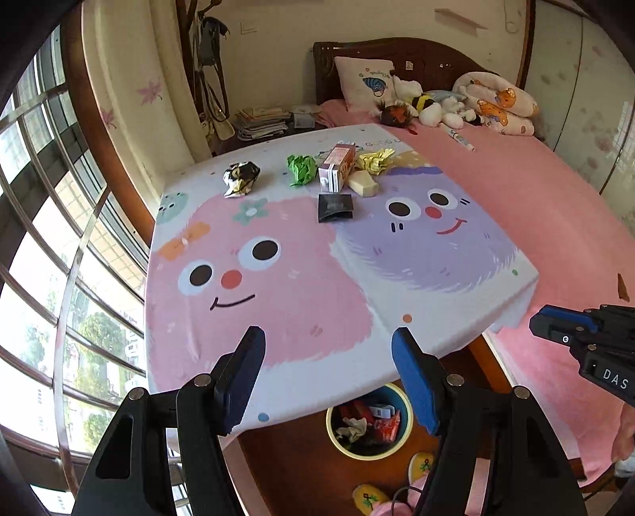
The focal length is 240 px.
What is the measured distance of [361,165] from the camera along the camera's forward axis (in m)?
0.48

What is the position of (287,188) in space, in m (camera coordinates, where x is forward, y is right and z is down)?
(0.475, -0.080, -0.169)

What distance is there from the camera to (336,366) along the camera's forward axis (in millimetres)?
273

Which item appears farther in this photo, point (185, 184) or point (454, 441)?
point (185, 184)

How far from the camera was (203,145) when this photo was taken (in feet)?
2.27

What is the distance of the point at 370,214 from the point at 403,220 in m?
0.06

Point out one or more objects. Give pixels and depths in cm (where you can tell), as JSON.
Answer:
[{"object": "pink bed", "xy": [535, 206]}, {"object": "cartoon-print table", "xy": [317, 278], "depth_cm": 34.5}, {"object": "blue bin", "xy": [367, 457], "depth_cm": 50.6}, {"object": "black pouch", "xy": [335, 206], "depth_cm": 41.2}, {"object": "crumpled black-and-white wrapper", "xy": [239, 179], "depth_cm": 44.1}, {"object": "pink carton", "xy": [337, 167], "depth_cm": 42.4}]

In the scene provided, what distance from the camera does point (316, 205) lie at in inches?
17.27

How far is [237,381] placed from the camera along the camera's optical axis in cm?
7.9

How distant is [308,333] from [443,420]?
0.806 ft

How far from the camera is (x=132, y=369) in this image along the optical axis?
1.427 ft

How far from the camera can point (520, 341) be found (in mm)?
490

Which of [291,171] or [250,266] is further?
[291,171]

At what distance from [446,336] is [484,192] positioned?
68.2cm

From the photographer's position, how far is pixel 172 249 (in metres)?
0.40

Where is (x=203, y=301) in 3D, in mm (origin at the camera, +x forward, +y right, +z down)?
(329, -183, 43)

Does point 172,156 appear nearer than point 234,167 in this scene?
No

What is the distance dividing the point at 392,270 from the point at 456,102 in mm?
1554
